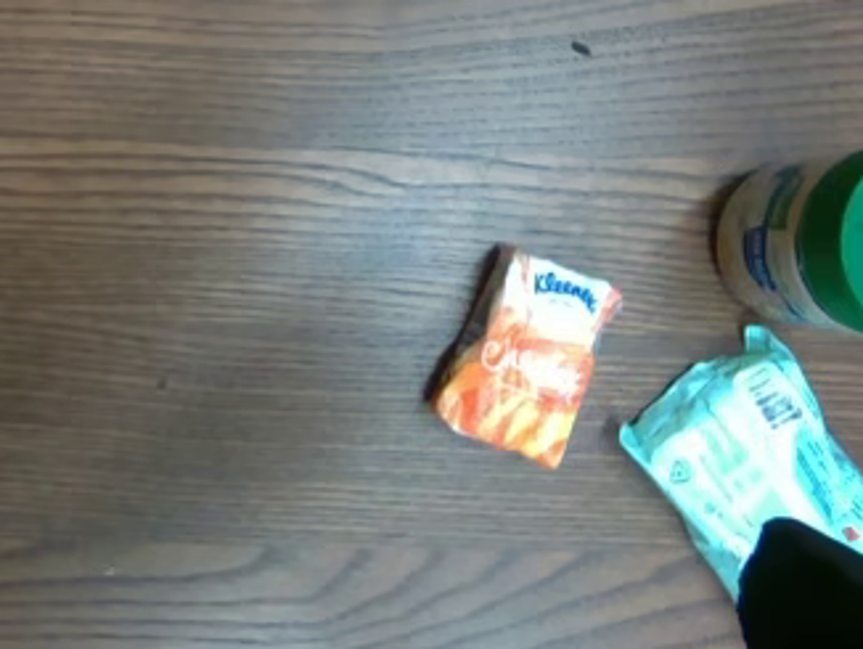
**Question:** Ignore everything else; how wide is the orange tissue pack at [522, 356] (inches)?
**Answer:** ~2 in

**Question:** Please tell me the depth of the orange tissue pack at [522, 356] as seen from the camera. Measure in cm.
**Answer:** ~32 cm

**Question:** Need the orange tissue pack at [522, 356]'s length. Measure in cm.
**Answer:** ~7 cm

